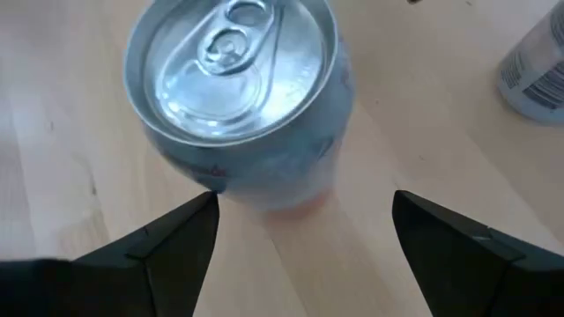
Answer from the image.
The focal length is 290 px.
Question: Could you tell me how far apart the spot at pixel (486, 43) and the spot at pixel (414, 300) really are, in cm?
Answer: Roughly 17.9 cm.

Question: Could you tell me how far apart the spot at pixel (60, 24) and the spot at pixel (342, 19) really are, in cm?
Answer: Roughly 24.2 cm.

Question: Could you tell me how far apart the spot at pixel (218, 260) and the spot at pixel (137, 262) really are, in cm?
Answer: Roughly 12.2 cm.

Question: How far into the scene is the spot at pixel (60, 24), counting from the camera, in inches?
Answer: Looks like 9.8 in.

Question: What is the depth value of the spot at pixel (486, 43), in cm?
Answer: 20.0 cm, roughly.

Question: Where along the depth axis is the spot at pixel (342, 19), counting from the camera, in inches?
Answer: Close to 8.6 in.

